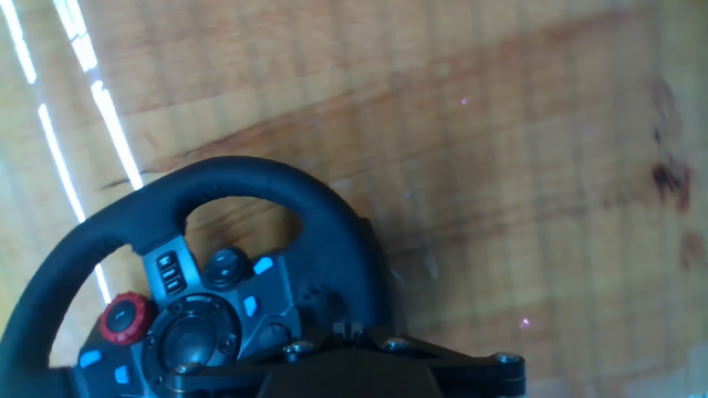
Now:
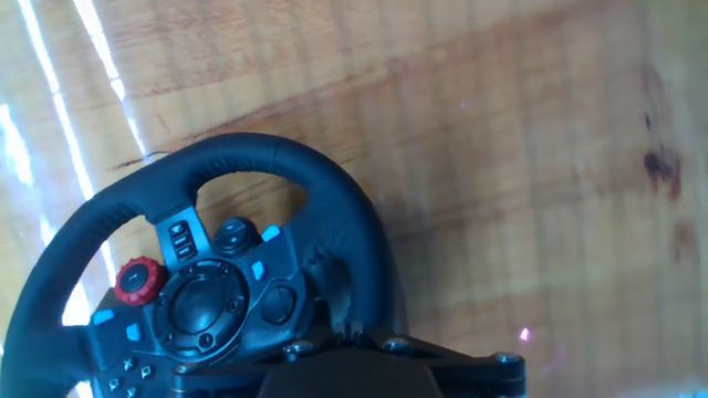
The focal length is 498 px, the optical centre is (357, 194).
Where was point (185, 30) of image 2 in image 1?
[172, 44]
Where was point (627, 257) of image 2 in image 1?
[634, 271]
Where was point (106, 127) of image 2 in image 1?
[93, 146]
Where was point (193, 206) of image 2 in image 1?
[182, 235]
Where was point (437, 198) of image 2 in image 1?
[438, 214]
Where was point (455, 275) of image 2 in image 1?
[457, 292]
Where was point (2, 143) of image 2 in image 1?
out of view
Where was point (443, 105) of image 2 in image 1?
[443, 119]
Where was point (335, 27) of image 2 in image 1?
[330, 38]
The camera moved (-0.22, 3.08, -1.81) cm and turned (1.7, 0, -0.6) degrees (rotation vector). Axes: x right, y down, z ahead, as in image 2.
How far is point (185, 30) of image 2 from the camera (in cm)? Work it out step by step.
In image 1: (172, 44)
Lens distortion: small
Corrected for the turn = (172, 44) rotated by (-1.7, 0, 0.6) degrees = (175, 58)
Parallax in y = 58 - 30 = 28 px
Pixels from centre = 58 - 194 = -136 px
Depth = (focal length × move down - pixels from centre × move ahead) / parallax = (498 × 3.08 - (-136) × (-1.81)) / 28 = (1533.84 - 246.16) / 28 = 1287.68 / 28 = 46.0 cm
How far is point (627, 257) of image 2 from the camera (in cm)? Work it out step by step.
In image 1: (634, 271)
Lens distortion: small
Corrected for the turn = (634, 271) rotated by (-1.7, 0, 0.6) degrees = (635, 289)
Parallax in y = 289 - 257 = 32 px
Pixels from centre = 289 - 194 = 95 px
Depth = (focal length × move down - pixels from centre × move ahead) / parallax = (498 × 3.08 - 95 × (-1.81)) / 32 = (1533.84 - (-171.95)) / 32 = 1705.79 / 32 = 53.3 cm
